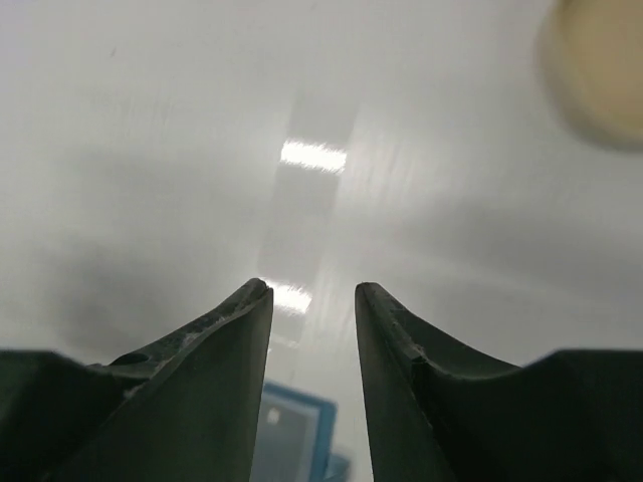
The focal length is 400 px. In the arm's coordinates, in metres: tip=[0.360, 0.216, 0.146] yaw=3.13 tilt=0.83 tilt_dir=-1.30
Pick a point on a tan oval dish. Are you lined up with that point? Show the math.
Tan oval dish: pixel (595, 75)
Where the gripper would land if it went straight down: (370, 250)
Gap right in the image: about 0.132 m
Gap up in the image: about 0.110 m
Image right, in the arm's axes = (cos(yaw), sin(yaw)) = (cos(3.13), sin(3.13)) = (-1.000, 0.012)
Image up, in the arm's axes = (-sin(yaw), cos(yaw)) = (-0.012, -1.000)
Move = gap right * image right + gap up * image up = 0.132 * (-1.000, 0.012) + 0.110 * (-0.012, -1.000) = (-0.133, -0.108) m
Goal = tip + move = (0.360, 0.216) + (-0.133, -0.108) = (0.227, 0.108) m
Distance to move = sqrt((-0.133)^2 + (-0.108)^2) = 0.171 m
Lined up (within 0.02 m)? 0.171 >= 0.02, so no
